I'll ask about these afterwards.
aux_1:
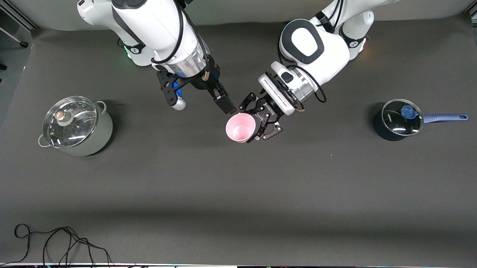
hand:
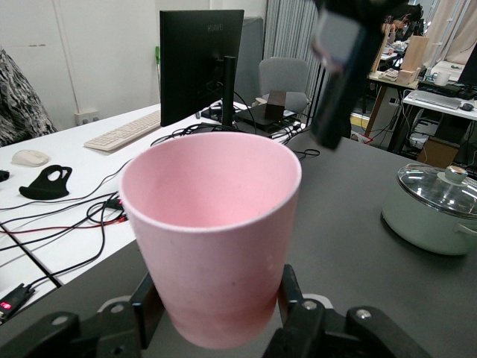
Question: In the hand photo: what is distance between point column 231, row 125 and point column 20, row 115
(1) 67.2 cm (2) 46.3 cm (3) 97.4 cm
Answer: (3) 97.4 cm

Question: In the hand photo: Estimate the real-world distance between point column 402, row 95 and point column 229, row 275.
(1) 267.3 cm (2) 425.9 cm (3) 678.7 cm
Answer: (1) 267.3 cm

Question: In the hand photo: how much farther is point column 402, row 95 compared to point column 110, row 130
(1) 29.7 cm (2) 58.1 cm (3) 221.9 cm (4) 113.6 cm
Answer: (4) 113.6 cm

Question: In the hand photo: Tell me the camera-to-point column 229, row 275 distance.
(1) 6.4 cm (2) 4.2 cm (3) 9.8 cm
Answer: (3) 9.8 cm

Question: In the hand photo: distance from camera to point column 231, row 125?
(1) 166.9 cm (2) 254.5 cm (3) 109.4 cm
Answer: (3) 109.4 cm

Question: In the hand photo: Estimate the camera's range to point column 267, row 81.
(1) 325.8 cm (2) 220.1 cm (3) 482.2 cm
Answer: (2) 220.1 cm

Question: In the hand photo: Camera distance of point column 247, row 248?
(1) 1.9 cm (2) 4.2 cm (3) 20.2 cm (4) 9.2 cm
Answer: (4) 9.2 cm

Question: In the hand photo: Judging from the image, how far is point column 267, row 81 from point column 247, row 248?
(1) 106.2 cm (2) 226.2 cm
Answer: (2) 226.2 cm

